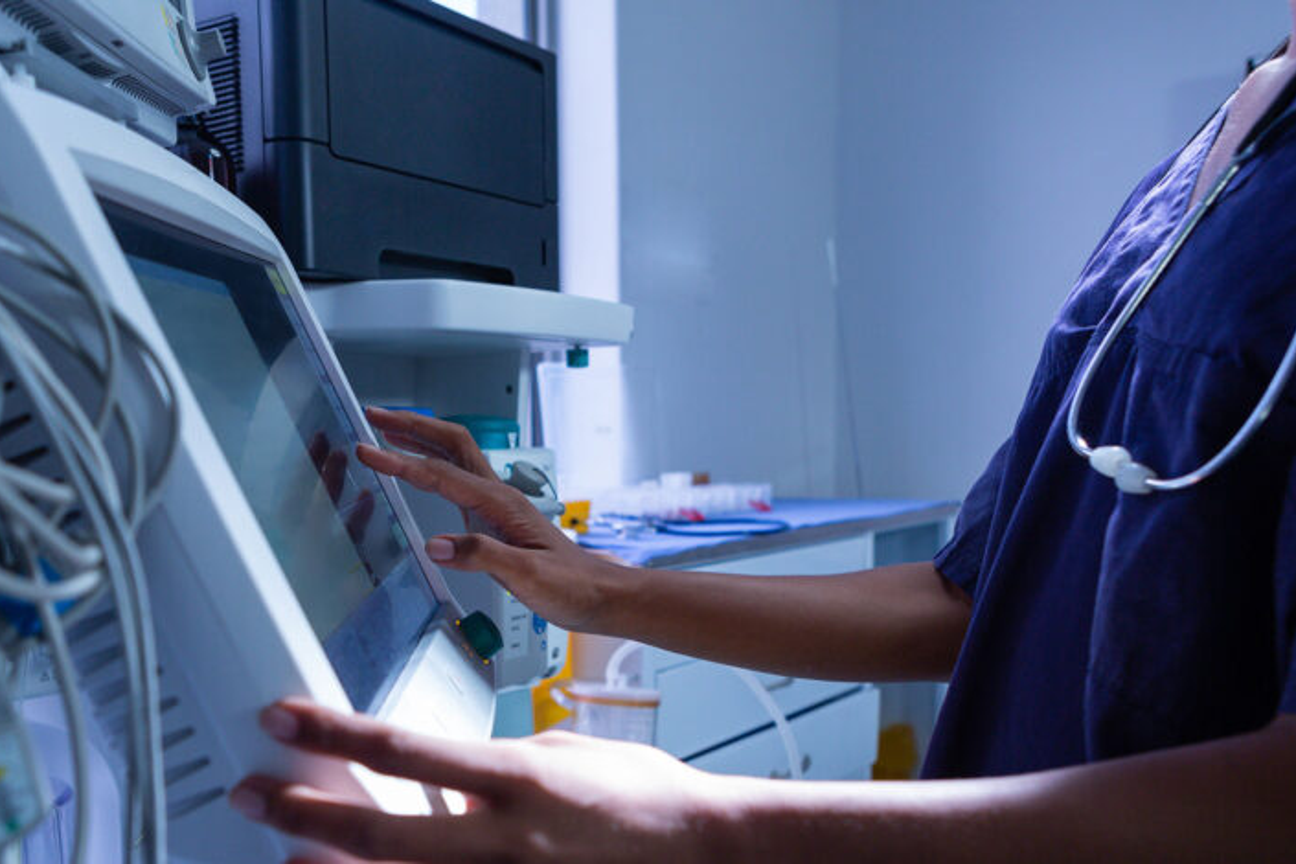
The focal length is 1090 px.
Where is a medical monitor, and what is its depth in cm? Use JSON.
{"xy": [287, 443], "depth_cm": 59.4}
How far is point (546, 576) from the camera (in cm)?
72.4
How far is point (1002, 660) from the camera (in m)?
0.672
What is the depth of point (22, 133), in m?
0.412
